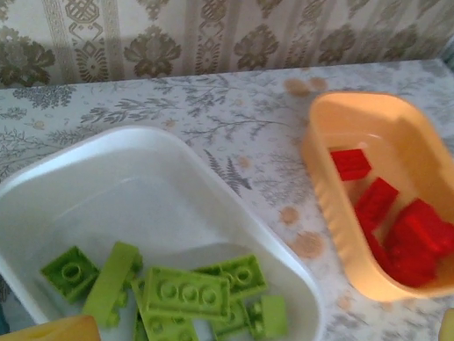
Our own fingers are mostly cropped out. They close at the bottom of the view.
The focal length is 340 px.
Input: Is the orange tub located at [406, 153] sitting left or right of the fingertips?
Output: right
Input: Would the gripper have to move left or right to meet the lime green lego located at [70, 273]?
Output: left
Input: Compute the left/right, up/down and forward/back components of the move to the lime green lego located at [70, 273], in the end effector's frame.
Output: left: 15.3 cm, down: 9.4 cm, forward: 14.6 cm
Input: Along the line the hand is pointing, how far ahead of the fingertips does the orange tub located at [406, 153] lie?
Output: 36.0 cm
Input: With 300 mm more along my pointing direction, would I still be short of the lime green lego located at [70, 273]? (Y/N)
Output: N
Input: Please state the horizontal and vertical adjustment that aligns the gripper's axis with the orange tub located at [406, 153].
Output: right: 18.5 cm, down: 6.2 cm
